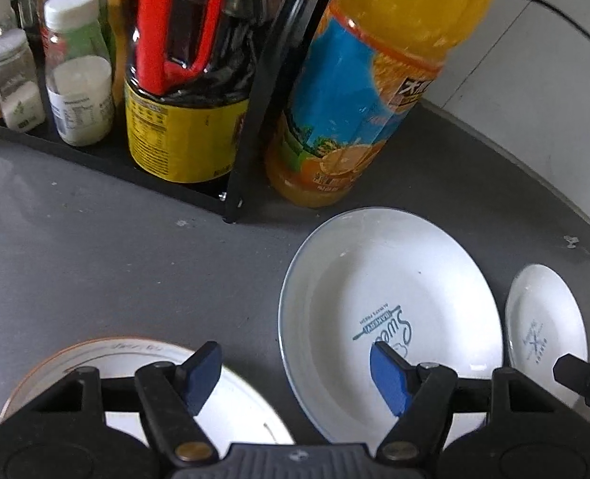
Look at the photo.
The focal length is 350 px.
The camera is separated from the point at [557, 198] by 40.6 centimetres.
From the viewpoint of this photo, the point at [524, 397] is 7.3 centimetres away.
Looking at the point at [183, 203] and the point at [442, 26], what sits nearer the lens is the point at [442, 26].
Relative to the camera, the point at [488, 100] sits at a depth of 34.0 centimetres.
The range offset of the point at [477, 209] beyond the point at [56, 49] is 20.5 centimetres.
